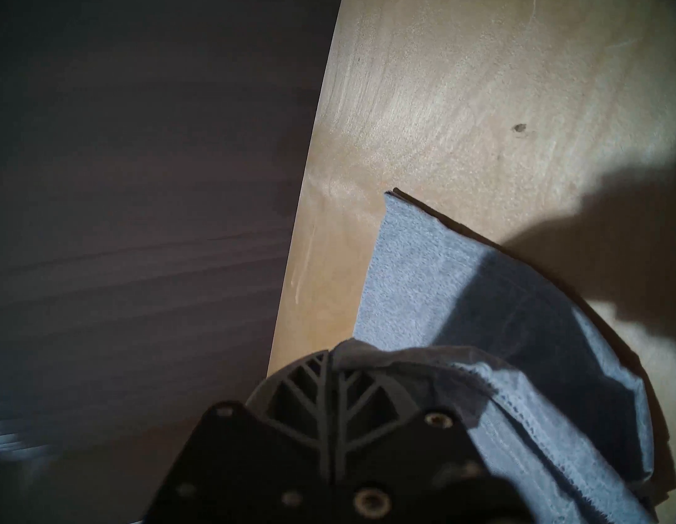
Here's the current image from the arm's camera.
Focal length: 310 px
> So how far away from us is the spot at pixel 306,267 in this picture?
37.3 centimeters.
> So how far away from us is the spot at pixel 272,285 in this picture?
130.4 centimeters.
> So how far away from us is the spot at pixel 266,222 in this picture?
104.4 centimeters.
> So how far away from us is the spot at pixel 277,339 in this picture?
55.1 centimeters.
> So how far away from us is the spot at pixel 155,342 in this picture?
120.3 centimeters.
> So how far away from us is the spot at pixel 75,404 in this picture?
122.4 centimeters.
